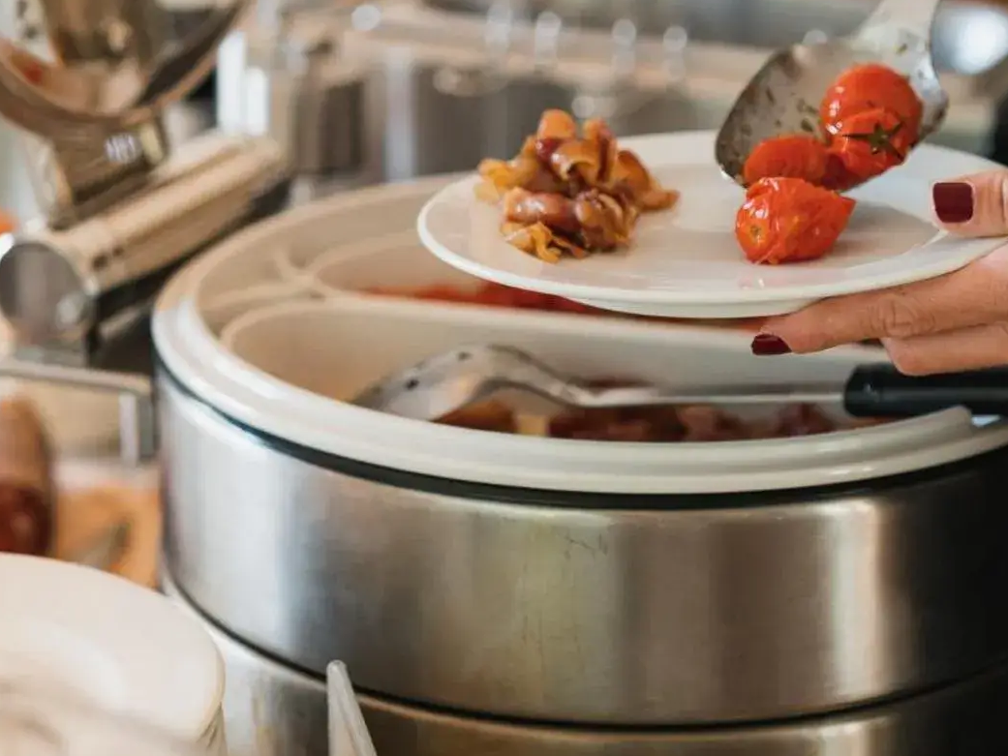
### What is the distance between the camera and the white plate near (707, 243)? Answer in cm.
136

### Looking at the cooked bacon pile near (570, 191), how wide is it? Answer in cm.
8

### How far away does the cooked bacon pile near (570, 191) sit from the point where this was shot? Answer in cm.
136

